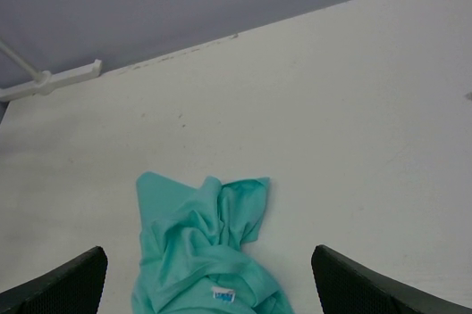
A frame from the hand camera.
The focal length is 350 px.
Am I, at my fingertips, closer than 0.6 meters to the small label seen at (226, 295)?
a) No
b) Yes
b)
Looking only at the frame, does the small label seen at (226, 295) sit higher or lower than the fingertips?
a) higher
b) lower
b)
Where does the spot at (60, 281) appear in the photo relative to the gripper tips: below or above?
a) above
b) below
b)
